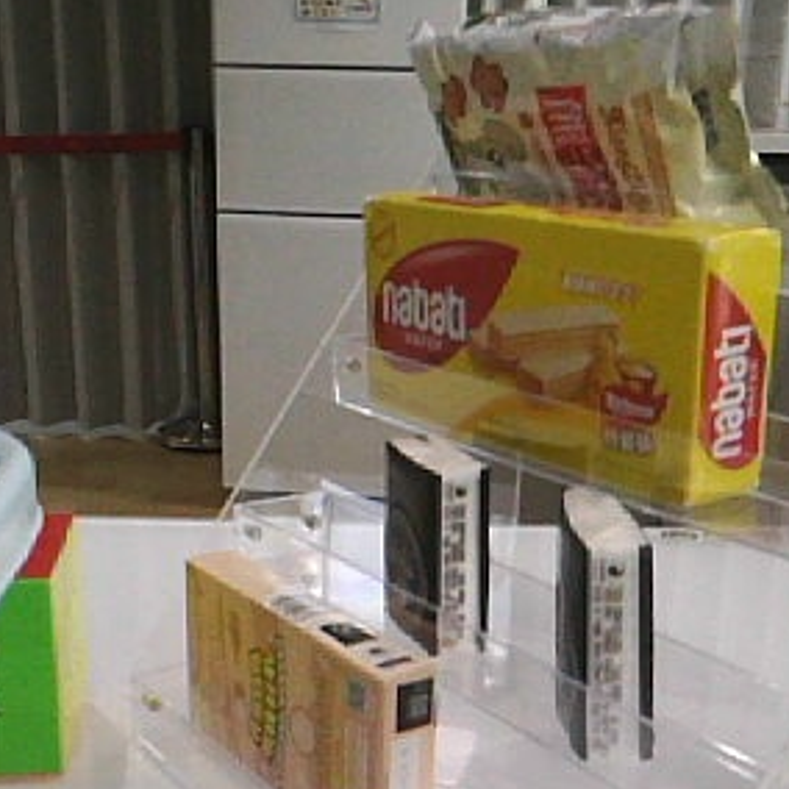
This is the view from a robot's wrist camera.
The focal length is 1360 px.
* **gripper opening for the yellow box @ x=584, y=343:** 0.094 m
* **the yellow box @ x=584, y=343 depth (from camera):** 0.494 m
